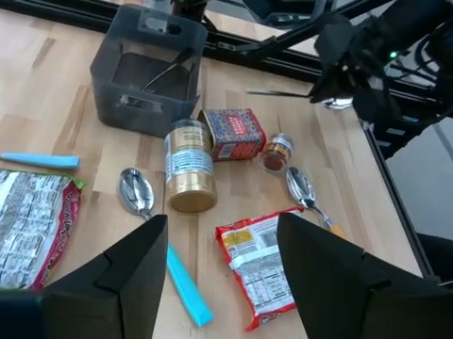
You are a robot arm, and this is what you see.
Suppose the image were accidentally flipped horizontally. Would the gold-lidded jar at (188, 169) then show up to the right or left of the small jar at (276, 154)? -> Right
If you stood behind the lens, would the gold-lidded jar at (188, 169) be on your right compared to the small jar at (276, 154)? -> No
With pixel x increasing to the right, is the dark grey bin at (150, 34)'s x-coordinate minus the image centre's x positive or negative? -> Negative
